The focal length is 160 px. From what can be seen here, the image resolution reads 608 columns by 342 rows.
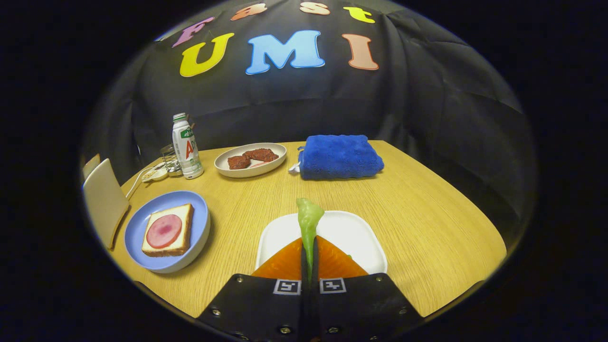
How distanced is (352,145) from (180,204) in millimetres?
414

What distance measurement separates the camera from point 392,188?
306 millimetres

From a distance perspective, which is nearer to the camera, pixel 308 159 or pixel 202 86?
pixel 308 159

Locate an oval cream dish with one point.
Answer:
(228, 168)

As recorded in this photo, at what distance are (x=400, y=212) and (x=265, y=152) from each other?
41.0 centimetres

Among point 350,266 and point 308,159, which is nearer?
point 350,266

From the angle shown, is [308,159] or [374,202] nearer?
[374,202]

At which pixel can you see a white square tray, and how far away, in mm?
(356, 232), 193 mm

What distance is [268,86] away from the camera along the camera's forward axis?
22.39 inches

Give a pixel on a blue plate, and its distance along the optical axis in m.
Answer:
[199, 214], 0.214 m

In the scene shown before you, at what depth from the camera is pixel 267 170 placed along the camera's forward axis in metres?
0.375

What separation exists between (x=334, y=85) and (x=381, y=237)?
2.319 ft

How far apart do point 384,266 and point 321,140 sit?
342mm

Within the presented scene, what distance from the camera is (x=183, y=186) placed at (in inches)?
12.91

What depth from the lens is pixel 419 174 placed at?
1.179 ft

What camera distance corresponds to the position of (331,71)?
1.808 ft

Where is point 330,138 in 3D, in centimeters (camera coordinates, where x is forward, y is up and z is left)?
(39.1, 11.5, -5.7)

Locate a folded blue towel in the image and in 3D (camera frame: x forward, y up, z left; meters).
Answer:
(340,157), at (0.329, 0.049, -0.068)

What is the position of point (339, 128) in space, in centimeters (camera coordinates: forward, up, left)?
(70.6, 26.5, -14.6)

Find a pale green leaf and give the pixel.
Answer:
(308, 216)

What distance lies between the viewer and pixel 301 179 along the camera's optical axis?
36.3cm

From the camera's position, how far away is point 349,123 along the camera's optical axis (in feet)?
2.280

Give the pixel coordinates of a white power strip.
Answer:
[155,174]
